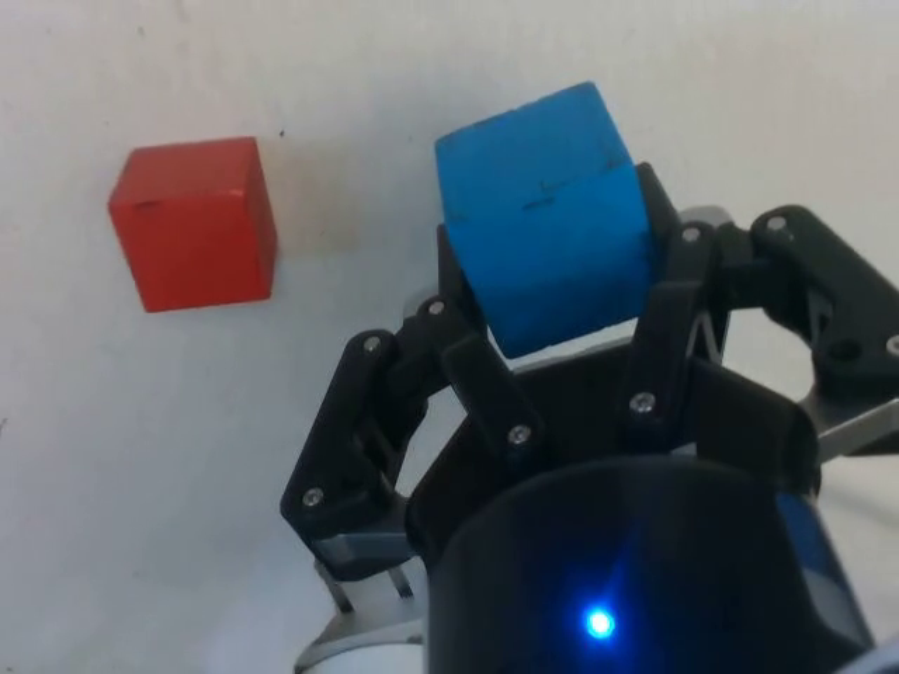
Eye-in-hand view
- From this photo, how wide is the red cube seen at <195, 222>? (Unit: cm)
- about 6.4cm
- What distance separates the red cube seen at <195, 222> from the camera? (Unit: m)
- about 0.315m
